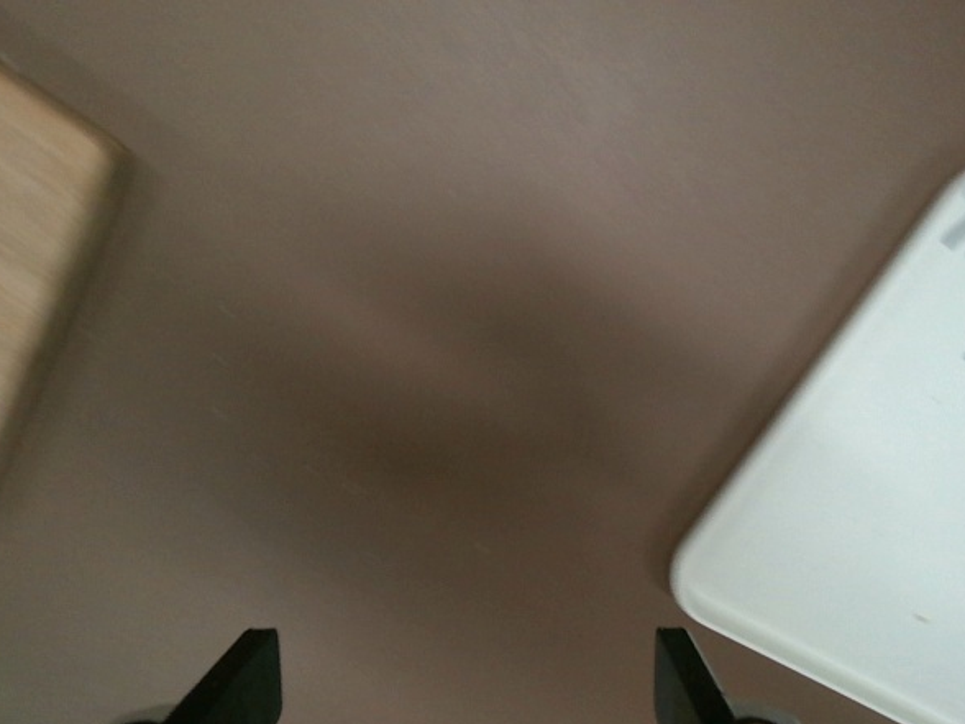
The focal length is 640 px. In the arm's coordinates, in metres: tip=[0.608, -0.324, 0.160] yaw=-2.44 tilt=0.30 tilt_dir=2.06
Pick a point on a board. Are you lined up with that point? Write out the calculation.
Board: pixel (30, 247)
Spot straight below the gripper: (508, 401)
Offset right in the image ≈ -0.220 m
Offset up in the image ≈ 0.082 m
Image right, in the arm's axes = (cos(yaw), sin(yaw)) = (cos(-2.44), sin(-2.44)) = (-0.764, -0.645)
Image up, in the arm's axes = (-sin(yaw), cos(yaw)) = (0.645, -0.764)
Move = offset right · image right + offset up · image up = -0.220 · (-0.764, -0.645) + 0.082 · (0.645, -0.764) = (0.221, 0.079) m
New position = tip + move = (0.608, -0.324) + (0.221, 0.079) = (0.829, -0.245) m
Distance to move = √(0.221² + 0.079²) = 0.235 m
Lined up (within 0.02 m)? 0.235 ≥ 0.02, so no
